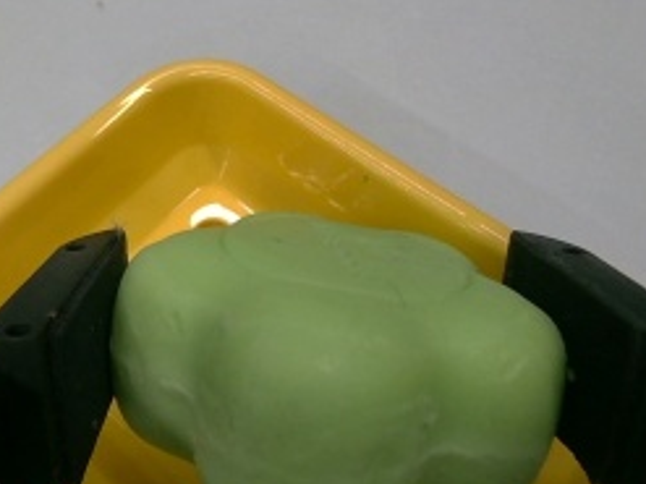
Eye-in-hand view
[request] farther from camera: the spot at column 302, row 43 than the spot at column 48, row 333?
[reply] yes
[request] farther from camera: the spot at column 391, row 273 than the spot at column 283, row 51?
[reply] no
[request] farther from camera: the spot at column 194, row 344 than the spot at column 409, row 108?
[reply] no
[request] I want to know how far the spot at column 391, row 273 is from the spot at column 48, row 333. Give it in cm.
[reply] 4.4 centimeters
